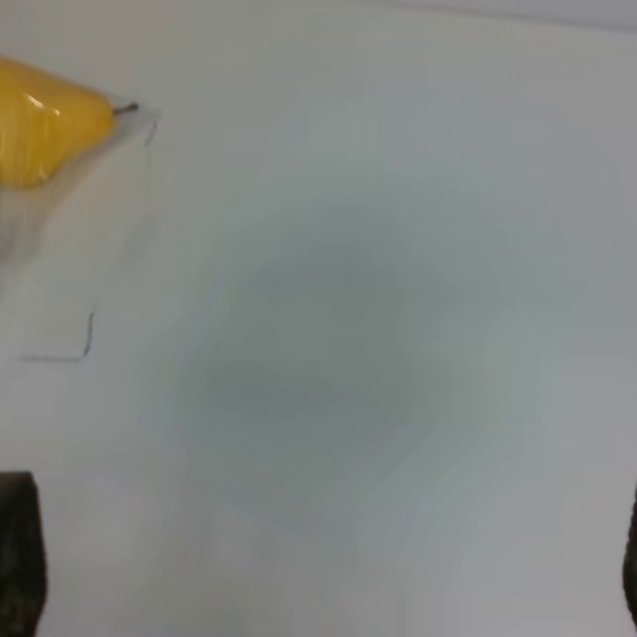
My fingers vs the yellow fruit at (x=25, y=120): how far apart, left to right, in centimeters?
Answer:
Probably 15.9 cm left.
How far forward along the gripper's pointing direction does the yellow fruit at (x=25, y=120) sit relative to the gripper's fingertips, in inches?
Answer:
About 15.6 in, forward only.
